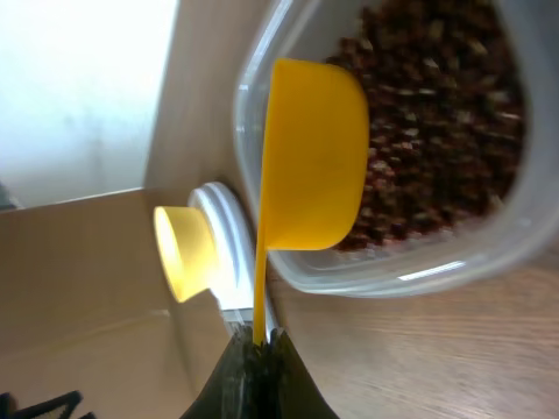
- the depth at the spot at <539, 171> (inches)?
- 3.2 in
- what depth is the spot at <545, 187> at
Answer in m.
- 0.081 m
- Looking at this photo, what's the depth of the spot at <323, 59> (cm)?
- 17.5 cm
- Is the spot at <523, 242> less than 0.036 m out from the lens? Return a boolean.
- false
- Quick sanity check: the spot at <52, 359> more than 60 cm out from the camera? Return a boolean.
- true
